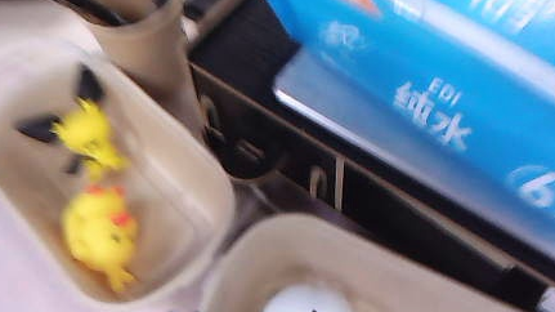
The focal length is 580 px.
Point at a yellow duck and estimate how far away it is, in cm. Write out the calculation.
Pixel: (98, 224)
Opposite edges: (65, 237), (135, 240)
Size in the image = √((135 − 65)² + (240 − 237)²) = 70 px
True size ≈ 4.4 cm
Distance from the camera = focal length × true size / size in the image = 580 × 4.4 / 70 = 36.5 cm
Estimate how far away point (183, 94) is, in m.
0.459
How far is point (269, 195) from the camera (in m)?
0.393
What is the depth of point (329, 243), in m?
0.340
